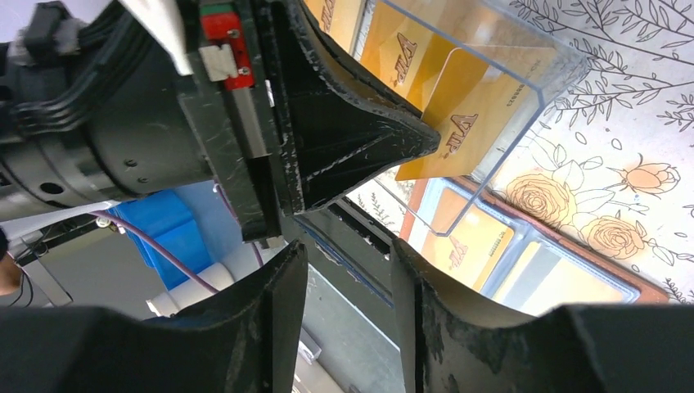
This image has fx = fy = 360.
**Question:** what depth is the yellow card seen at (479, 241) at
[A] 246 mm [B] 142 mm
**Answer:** A

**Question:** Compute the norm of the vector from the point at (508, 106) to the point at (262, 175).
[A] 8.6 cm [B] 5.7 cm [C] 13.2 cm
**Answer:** C

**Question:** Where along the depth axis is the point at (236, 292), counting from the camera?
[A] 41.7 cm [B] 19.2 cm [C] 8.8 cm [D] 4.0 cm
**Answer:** C

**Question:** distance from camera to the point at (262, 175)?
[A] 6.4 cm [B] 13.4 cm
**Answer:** B

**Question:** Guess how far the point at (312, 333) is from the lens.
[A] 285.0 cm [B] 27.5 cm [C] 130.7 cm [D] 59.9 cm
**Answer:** D

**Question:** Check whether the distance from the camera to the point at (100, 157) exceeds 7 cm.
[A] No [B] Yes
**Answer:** B

